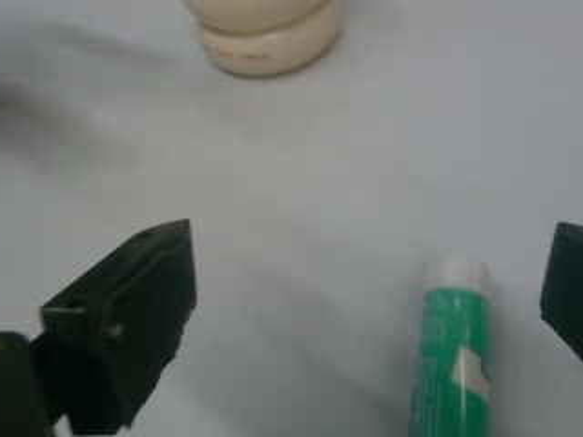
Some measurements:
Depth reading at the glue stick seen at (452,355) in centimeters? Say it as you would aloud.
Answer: Thirteen centimetres
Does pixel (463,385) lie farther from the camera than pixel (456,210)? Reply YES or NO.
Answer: NO
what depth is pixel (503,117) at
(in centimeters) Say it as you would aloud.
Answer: Twenty-one centimetres
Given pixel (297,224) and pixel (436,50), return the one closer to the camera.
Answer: Pixel (297,224)
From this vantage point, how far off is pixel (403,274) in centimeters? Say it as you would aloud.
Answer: Seventeen centimetres
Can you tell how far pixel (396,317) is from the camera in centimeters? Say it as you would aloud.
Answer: Sixteen centimetres
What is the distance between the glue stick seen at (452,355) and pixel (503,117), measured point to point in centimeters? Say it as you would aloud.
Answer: Fifteen centimetres
